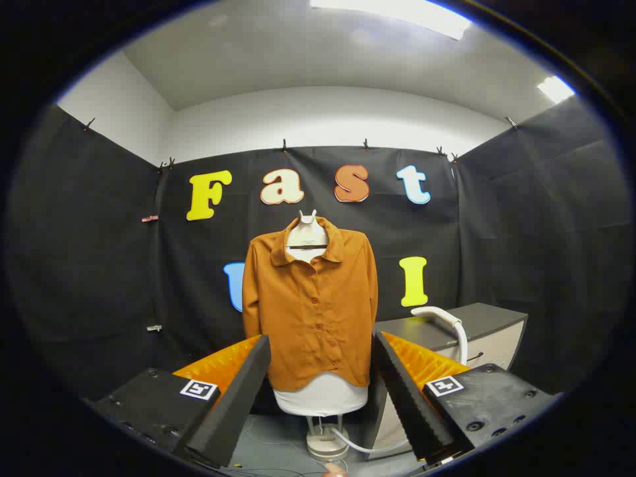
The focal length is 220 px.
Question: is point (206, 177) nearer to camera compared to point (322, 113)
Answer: Yep

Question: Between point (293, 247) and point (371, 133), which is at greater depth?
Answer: Point (371, 133)

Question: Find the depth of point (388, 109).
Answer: 60.6 inches

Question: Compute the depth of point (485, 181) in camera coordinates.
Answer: 40.9 inches

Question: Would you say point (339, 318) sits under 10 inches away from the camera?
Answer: Nope

